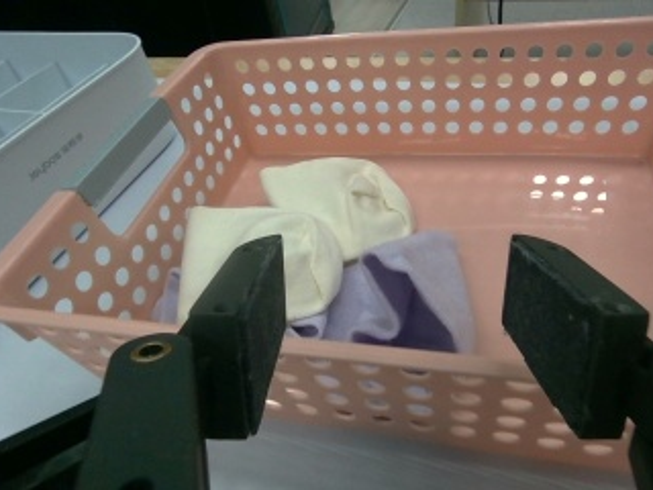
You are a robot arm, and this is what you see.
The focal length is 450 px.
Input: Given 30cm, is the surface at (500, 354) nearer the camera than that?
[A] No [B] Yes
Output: B
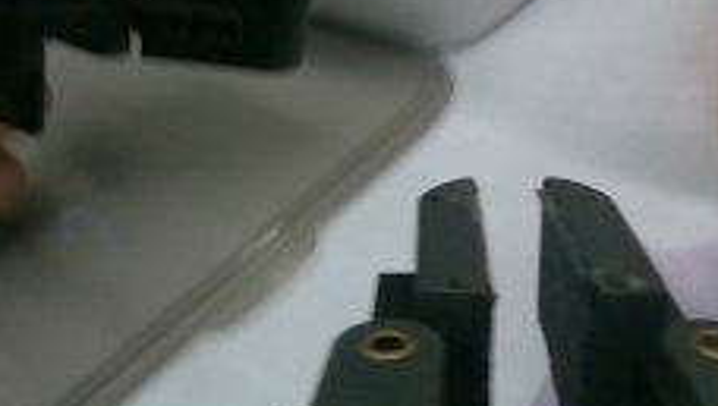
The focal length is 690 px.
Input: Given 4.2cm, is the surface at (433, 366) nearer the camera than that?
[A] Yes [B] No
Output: B
